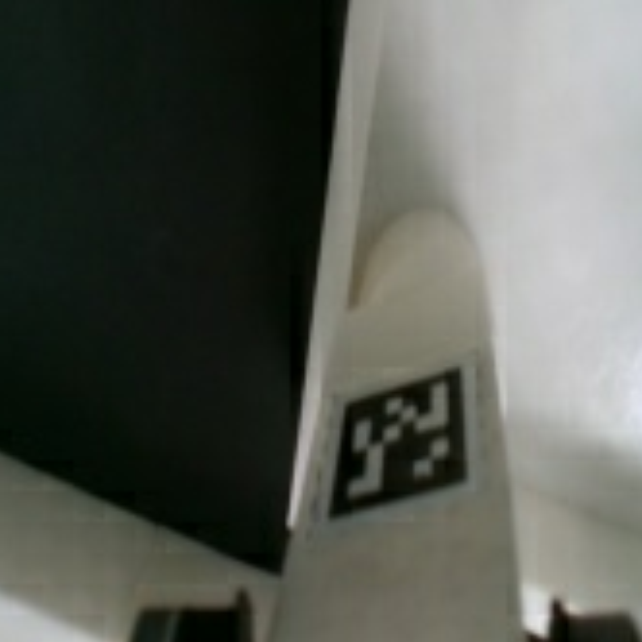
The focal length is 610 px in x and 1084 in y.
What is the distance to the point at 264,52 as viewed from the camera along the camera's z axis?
14.7 cm

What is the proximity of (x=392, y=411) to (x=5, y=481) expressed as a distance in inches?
5.31

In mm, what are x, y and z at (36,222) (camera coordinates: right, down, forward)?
(-74, -15, 166)

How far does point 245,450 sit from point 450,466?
101mm

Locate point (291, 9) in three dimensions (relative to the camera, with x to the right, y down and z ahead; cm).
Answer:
(-0.7, -4.1, 14.4)

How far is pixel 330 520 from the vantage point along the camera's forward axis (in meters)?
0.08

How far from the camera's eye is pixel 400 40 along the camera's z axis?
5.53 inches

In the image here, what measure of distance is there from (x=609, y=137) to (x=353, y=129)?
0.06 m

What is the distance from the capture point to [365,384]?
9.4 cm

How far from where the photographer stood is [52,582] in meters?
0.16

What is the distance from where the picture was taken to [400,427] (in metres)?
0.09

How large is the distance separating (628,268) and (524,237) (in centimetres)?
2.5

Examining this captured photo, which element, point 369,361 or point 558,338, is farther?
point 558,338

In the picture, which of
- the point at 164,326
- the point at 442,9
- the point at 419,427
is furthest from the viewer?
the point at 164,326

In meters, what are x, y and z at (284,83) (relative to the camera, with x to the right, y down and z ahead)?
(-0.009, -0.032, 0.148)

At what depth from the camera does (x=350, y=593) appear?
70 mm

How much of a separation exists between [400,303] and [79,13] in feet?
0.31

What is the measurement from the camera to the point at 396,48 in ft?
0.46

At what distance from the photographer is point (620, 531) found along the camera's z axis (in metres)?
0.16

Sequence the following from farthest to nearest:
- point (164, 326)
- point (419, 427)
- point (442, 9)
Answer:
point (164, 326) → point (442, 9) → point (419, 427)

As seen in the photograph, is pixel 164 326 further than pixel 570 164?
Yes
